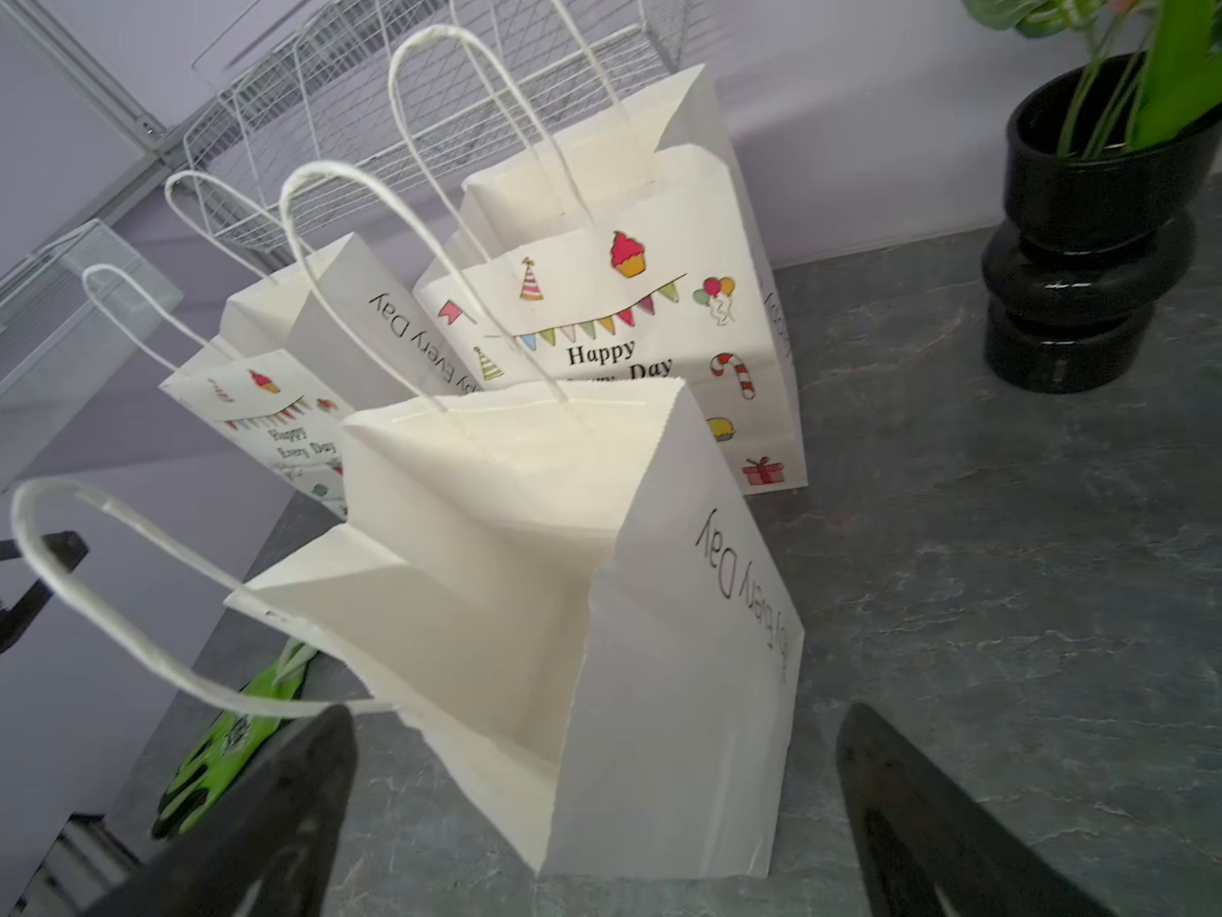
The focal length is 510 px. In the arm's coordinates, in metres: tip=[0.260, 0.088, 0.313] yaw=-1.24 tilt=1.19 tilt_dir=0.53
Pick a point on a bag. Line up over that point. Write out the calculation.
Bag: pixel (645, 689)
Going straight down, the gripper lands at: (822, 849)
Gap right in the picture ≈ -0.018 m
Gap up in the picture ≈ 0.030 m
Picture right, in the arm's axes = (cos(yaw), sin(yaw)) = (cos(-1.24), sin(-1.24)) = (0.325, -0.946)
Picture up, in the arm's axes = (-sin(yaw), cos(yaw)) = (0.946, 0.325)
Move = gap right · picture right + gap up · picture up = -0.018 · (0.325, -0.946) + 0.030 · (0.946, 0.325) = (0.023, 0.027) m
Target = tip + move = (0.260, 0.088) + (0.023, 0.027) = (0.283, 0.115) m
Distance to move = √(0.023² + 0.027²) = 0.035 m
Lined up before the move (within 0.02 m)? 0.035 ≥ 0.02, so no
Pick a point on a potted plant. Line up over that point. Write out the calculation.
Potted plant: pixel (1084, 240)
Going straight down, the gripper lands at: (822, 849)
Gap right in the picture ≈ 0.230 m
Gap up in the picture ≈ 0.257 m
Picture right, in the arm's axes = (cos(yaw), sin(yaw)) = (cos(-1.24), sin(-1.24)) = (0.325, -0.946)
Picture up, in the arm's axes = (-sin(yaw), cos(yaw)) = (0.946, 0.325)
Move = gap right · picture right + gap up · picture up = 0.230 · (0.325, -0.946) + 0.257 · (0.946, 0.325) = (0.318, -0.134) m
Target = tip + move = (0.260, 0.088) + (0.318, -0.134) = (0.578, -0.046) m
Distance to move = √(0.318² + (-0.134)²) = 0.345 m
Lined up before the move (within 0.02 m)? 0.345 ≥ 0.02, so no
